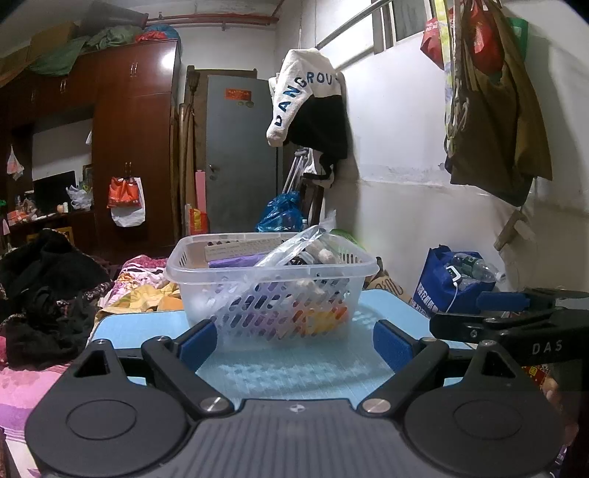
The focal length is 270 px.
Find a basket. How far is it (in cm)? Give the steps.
Position in the image: (272, 304)
Edge pixels: (179, 287), (362, 287)
Size in pixels = 362 - 179 = 183 px
Physical size ~ 24.4 cm
Distance = focal length * physical size / size in pixels = 270 * 24.4 / 183 = 36.0 cm
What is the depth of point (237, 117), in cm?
249.2
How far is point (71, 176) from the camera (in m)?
1.99
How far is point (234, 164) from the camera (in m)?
2.65
